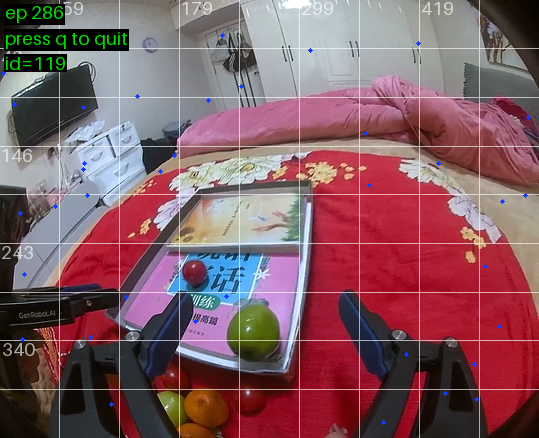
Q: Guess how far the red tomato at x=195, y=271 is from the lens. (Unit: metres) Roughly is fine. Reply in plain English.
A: 0.23 m or so.
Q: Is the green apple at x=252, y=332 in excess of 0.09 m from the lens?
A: yes
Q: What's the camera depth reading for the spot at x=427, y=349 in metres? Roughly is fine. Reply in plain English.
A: Depth: 0.05 m.
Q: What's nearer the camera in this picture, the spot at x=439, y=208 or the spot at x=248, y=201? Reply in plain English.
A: The spot at x=439, y=208 is nearer.
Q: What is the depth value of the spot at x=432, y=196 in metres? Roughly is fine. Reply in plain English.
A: Approximately 0.26 m.
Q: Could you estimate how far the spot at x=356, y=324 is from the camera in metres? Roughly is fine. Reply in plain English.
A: 0.08 m from the camera.
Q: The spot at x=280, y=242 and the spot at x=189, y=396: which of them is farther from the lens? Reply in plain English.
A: The spot at x=280, y=242 is further away.
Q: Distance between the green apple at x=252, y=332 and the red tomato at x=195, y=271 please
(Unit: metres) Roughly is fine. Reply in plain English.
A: Roughly 0.12 m.
